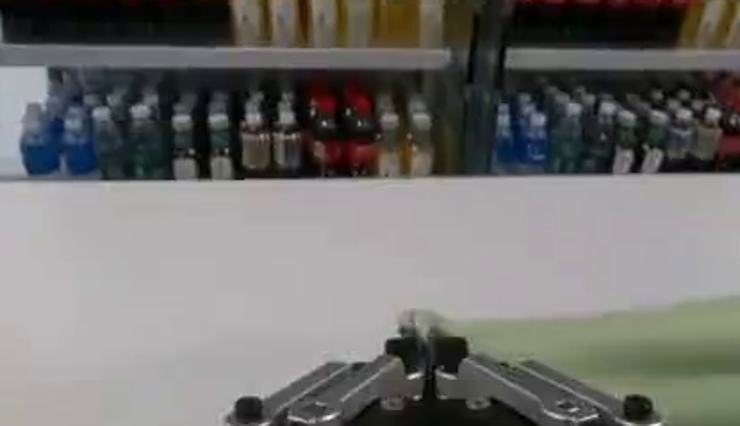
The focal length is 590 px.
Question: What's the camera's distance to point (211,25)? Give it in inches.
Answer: about 45.6 inches

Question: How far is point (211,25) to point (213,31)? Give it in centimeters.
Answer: about 1.3 centimeters

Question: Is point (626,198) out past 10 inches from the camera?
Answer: yes

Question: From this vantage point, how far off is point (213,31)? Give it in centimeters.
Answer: about 115.4 centimeters

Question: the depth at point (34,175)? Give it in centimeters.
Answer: about 121.6 centimeters

